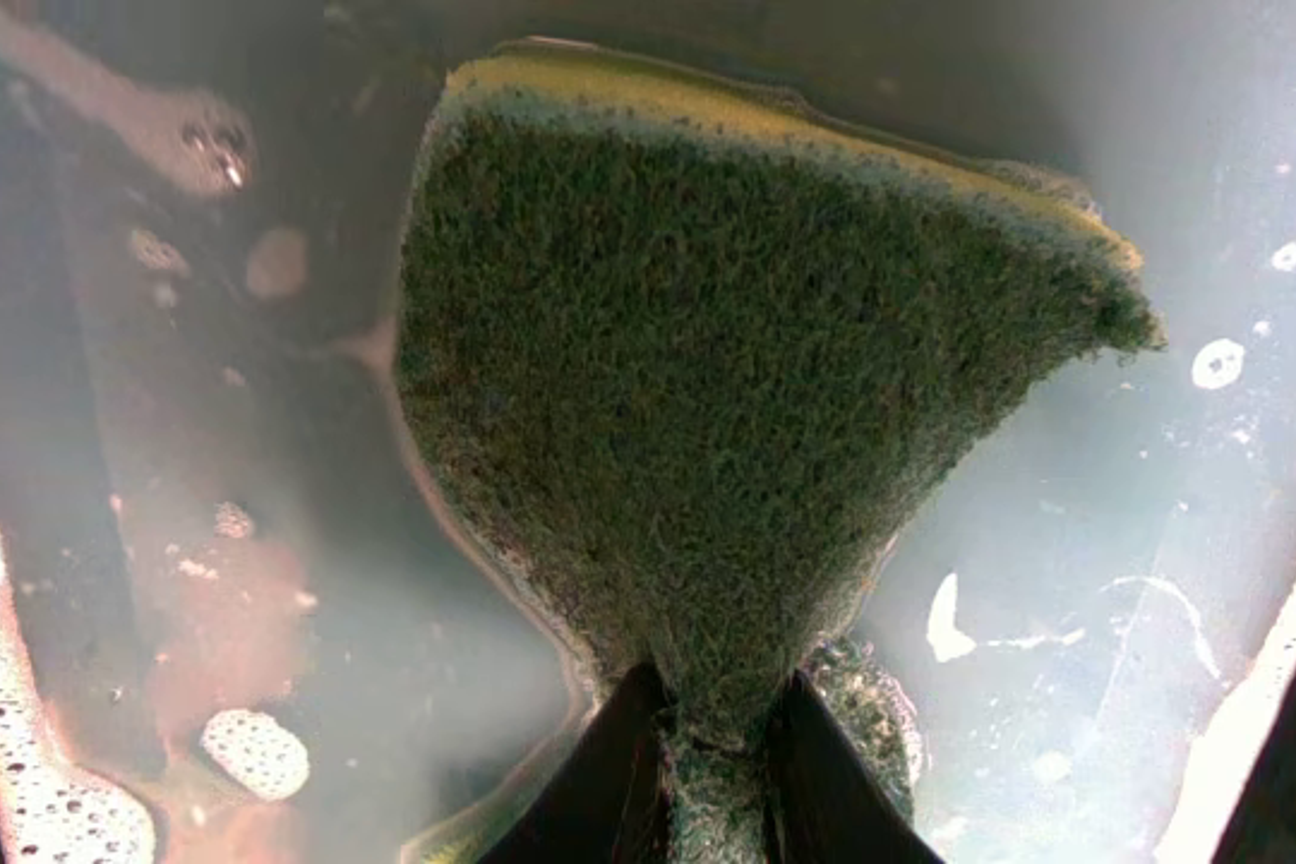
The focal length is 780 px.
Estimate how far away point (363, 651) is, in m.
0.10
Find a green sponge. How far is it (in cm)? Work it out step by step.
Location: (747, 301)
Endpoints: (466, 68), (916, 510)
Span in the image = √((916 − 466)² + (510 − 68)²) = 631 px
Physical span ≈ 6.2 cm
Distance = focal length × physical span ÷ span in the image = 780 × 6.2 ÷ 631 = 7.7 cm
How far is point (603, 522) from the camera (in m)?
0.08
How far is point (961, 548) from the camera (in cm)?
10.3
